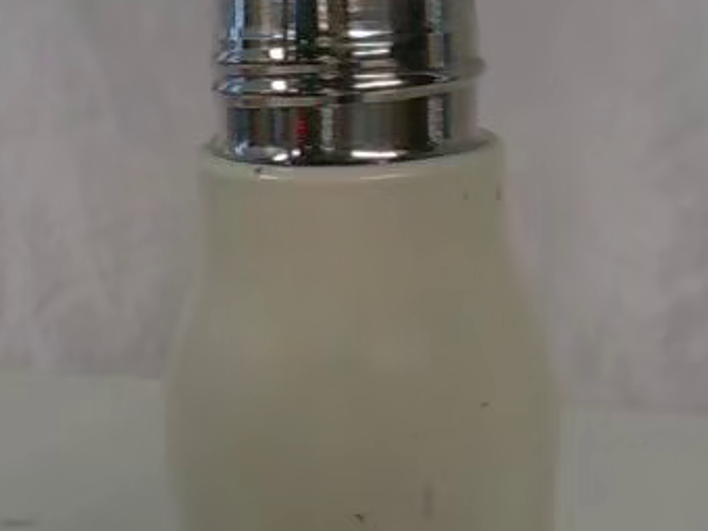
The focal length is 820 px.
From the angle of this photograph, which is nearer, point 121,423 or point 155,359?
point 121,423

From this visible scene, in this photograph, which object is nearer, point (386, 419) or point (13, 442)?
point (386, 419)

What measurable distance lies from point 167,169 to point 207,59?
0.257 ft

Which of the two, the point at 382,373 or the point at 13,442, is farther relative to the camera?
the point at 13,442

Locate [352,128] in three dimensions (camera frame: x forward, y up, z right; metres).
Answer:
(0.113, 0.018, 0.000)

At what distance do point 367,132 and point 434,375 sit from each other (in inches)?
1.41

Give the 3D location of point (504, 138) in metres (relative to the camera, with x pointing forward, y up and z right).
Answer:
(0.495, 0.075, 0.089)

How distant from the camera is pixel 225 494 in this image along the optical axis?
0.415 ft

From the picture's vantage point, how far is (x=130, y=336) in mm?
597

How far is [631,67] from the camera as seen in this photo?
18.50 inches

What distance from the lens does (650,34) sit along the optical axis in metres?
0.463

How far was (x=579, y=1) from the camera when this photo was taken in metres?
0.466

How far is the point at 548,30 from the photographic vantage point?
18.65 inches

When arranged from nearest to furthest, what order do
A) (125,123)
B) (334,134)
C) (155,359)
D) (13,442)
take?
(334,134), (13,442), (125,123), (155,359)

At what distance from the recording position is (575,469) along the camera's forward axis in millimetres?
408

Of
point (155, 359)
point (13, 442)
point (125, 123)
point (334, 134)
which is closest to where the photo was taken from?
point (334, 134)

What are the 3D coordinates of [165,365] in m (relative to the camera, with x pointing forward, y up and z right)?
(0.597, -0.074, -0.139)

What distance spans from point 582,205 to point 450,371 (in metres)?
0.398

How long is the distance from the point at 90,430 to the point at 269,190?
405mm

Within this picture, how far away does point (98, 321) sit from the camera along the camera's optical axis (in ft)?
1.965

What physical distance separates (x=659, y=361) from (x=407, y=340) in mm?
439

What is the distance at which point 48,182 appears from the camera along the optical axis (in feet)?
1.884
